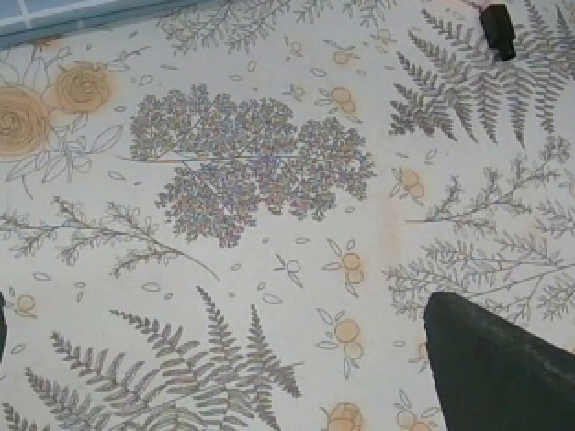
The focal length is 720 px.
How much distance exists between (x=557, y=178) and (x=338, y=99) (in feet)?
0.448

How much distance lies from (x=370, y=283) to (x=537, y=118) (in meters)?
0.155

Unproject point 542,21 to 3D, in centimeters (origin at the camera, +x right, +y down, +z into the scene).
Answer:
(15.9, -12.2, 46.7)

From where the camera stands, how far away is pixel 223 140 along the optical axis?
1.241 feet

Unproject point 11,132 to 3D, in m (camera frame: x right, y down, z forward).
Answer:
(-0.136, -0.041, 0.346)

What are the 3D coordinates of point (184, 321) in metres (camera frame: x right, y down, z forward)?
(-0.049, 0.051, 0.341)

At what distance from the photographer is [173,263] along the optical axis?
349 millimetres

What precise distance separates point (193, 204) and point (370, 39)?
0.491ft

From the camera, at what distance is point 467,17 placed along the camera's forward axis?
0.451m

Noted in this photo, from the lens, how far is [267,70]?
0.399 m

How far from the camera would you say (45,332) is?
0.321 m

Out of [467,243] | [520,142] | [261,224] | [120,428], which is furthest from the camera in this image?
[520,142]

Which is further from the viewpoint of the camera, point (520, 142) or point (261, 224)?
point (520, 142)

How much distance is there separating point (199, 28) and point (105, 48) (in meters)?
0.054

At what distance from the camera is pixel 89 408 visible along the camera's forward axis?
1.038ft

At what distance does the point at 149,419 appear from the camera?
322 millimetres

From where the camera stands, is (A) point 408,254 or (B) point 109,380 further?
(A) point 408,254

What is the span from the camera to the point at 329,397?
350 millimetres

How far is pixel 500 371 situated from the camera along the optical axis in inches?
4.48

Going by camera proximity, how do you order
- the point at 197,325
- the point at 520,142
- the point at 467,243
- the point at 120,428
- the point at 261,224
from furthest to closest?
the point at 520,142, the point at 467,243, the point at 261,224, the point at 197,325, the point at 120,428

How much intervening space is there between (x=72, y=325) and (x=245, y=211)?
4.06 inches

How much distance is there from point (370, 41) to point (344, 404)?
207 mm

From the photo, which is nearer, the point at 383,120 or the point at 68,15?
the point at 68,15
